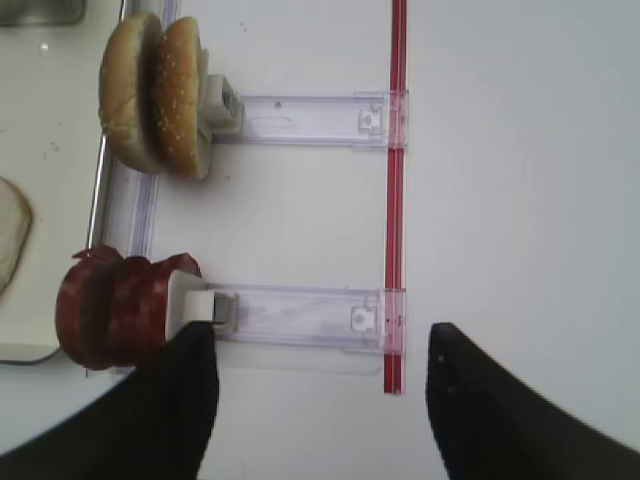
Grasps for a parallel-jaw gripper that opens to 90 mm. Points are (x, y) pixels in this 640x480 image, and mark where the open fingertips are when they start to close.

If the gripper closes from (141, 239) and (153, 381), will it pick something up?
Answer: Yes

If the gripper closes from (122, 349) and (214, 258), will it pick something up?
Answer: No

